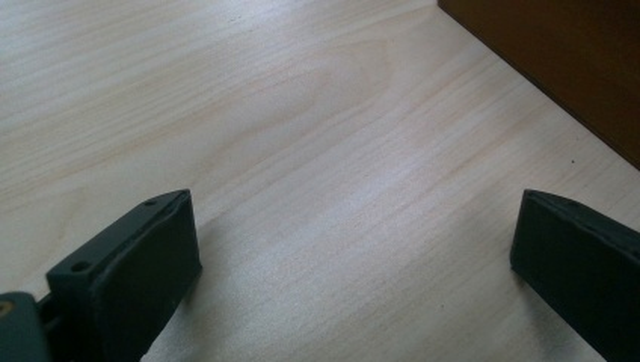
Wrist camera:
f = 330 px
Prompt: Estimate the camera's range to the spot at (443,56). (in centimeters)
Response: Approximately 13.7 centimeters

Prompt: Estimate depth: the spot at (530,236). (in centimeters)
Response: Approximately 8.1 centimeters

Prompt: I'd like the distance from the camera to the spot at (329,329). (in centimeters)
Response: Approximately 9.1 centimeters

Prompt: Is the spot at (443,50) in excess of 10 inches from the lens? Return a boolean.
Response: False

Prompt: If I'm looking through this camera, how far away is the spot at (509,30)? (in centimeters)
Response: Approximately 13.0 centimeters

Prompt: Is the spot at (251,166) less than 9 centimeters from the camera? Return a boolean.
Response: False

